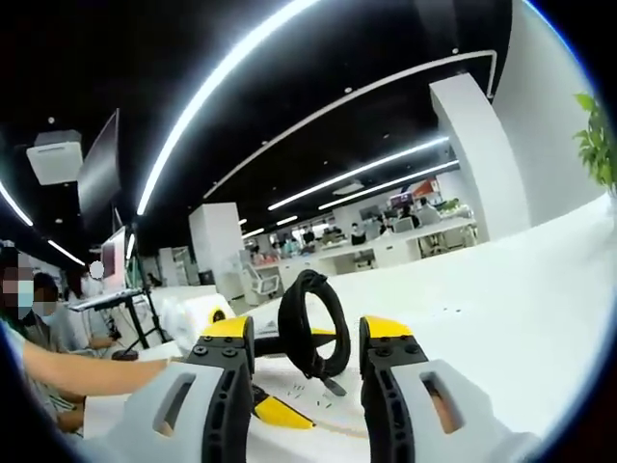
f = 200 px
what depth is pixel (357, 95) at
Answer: 2.20 metres.
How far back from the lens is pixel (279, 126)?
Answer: 2.80 metres.
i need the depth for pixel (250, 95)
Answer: 2.06 metres.
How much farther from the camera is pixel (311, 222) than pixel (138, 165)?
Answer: 2.21 metres.
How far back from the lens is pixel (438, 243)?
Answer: 3.46 metres.
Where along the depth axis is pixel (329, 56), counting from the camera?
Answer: 1.62 metres.
